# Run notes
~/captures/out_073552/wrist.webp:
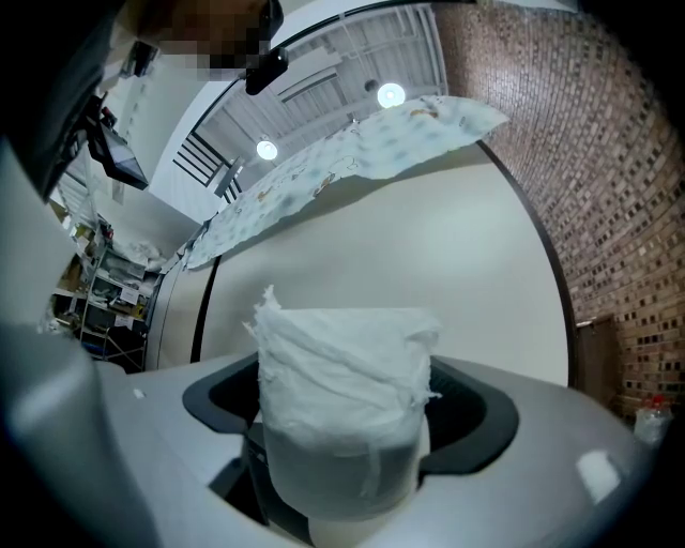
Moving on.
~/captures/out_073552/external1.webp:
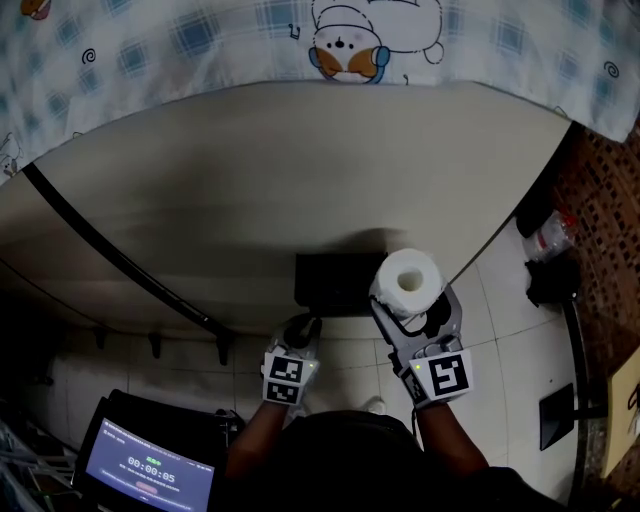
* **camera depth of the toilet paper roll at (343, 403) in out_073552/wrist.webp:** 60 mm
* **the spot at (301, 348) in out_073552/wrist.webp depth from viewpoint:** 74 mm
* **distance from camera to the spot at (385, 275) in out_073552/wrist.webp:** 212 mm
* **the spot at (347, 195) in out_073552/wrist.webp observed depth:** 312 mm
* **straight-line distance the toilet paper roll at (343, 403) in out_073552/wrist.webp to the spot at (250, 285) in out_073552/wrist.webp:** 383 mm
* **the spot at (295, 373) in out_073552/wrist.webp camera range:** 68 mm
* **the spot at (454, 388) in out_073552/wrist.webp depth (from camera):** 54 mm
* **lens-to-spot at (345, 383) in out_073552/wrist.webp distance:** 65 mm
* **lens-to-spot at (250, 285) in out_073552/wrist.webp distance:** 366 mm
